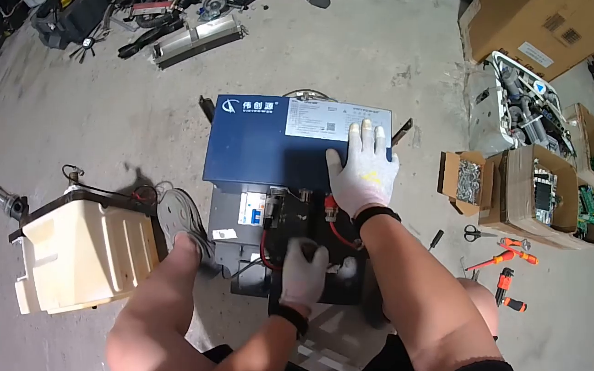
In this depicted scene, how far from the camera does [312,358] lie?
2.364 ft

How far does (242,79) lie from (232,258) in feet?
2.029

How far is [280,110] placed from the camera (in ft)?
1.725

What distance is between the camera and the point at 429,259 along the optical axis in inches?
12.05

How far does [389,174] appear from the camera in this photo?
48.1 centimetres

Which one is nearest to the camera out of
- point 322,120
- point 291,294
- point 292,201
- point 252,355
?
point 252,355

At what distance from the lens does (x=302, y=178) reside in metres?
0.518

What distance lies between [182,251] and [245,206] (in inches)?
8.29

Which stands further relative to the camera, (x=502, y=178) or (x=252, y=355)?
(x=502, y=178)

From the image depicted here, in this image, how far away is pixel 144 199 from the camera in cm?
73.4

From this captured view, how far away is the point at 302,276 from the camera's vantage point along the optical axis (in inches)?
18.22

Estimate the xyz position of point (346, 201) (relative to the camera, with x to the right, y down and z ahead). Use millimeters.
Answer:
(83, 25, 462)

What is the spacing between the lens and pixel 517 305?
75.3 centimetres

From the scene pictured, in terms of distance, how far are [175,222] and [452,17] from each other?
141.9 cm

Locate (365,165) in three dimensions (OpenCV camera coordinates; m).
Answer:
(0.117, -0.035, 0.474)

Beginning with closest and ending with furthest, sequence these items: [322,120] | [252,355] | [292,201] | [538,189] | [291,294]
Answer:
[252,355], [291,294], [322,120], [292,201], [538,189]

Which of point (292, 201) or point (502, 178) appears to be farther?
point (502, 178)

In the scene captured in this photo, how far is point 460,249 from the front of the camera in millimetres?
830

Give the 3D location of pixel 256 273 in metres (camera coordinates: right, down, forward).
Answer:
(-0.102, 0.218, 0.676)

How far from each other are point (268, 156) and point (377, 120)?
0.725ft

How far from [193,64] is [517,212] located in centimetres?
120.6

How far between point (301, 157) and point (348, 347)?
24.25 inches
